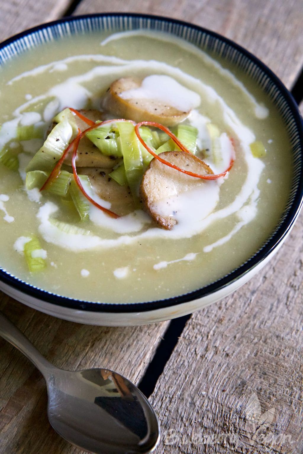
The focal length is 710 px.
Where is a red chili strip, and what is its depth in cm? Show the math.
Position in the image: (180, 146)
Edge pixels: (135, 126), (220, 177)
Span in the image = √((220 − 135)² + (177 − 126)²) = 99 px
True span ≈ 4.4 cm
Depth = focal length × true span ÷ span in the image = 710 × 4.4 ÷ 99 = 31.6 cm
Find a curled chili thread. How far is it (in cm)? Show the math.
Position in the image: (136, 126)
Edge pixels: (59, 159), (232, 158)
Span in the image = √((232 − 59)² + (159 − 158)²) = 173 px
True span ≈ 7.7 cm
Depth = focal length × true span ÷ span in the image = 710 × 7.7 ÷ 173 = 31.6 cm
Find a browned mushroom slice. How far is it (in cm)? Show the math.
Position in the image: (140, 105)
Edge pixels: (107, 92), (181, 121)
Span in the image = √((181 − 107)² + (121 − 92)²) = 79 px
True span ≈ 3.8 cm
Depth = focal length × true span ÷ span in the image = 710 × 3.8 ÷ 79 = 34.2 cm
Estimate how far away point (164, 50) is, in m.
0.368
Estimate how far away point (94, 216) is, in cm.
30.8
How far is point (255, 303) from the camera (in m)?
0.322
